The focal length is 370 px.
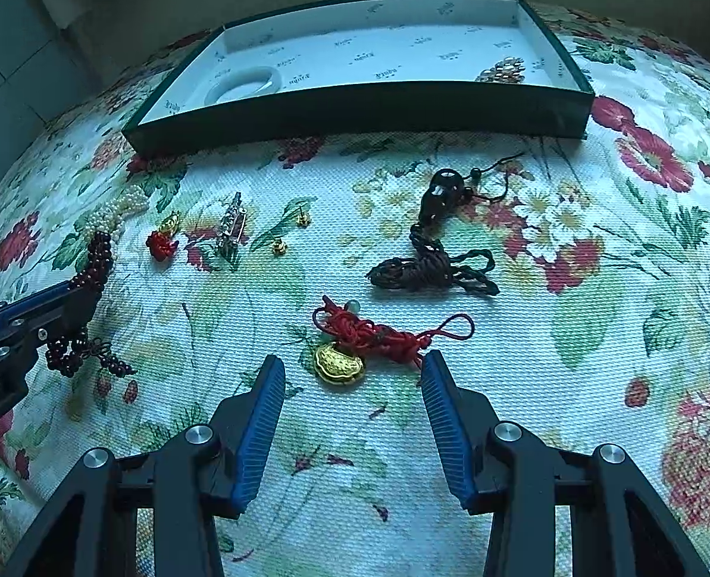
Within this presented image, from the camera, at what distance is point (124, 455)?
0.136 metres

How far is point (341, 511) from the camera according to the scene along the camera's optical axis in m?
0.114

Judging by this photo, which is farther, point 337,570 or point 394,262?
point 394,262

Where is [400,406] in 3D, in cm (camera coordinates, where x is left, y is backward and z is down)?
(-1.7, -13.1, 4.4)

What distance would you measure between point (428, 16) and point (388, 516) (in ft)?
1.323

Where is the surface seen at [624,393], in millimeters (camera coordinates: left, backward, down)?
(-108, -113, 44)

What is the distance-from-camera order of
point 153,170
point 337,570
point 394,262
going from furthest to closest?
point 153,170 → point 394,262 → point 337,570

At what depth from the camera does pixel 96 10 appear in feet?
1.498

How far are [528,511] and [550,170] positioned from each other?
7.05 inches

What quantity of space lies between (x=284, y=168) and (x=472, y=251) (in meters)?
0.124

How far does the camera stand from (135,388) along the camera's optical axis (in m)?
0.153

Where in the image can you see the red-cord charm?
(379, 336)

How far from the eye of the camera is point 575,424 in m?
0.113

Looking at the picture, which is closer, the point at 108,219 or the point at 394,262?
the point at 394,262

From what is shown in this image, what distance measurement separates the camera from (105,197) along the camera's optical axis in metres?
0.242

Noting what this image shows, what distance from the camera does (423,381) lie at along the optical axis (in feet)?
0.384

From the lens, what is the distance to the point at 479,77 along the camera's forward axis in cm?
22.1

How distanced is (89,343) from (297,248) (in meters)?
0.120
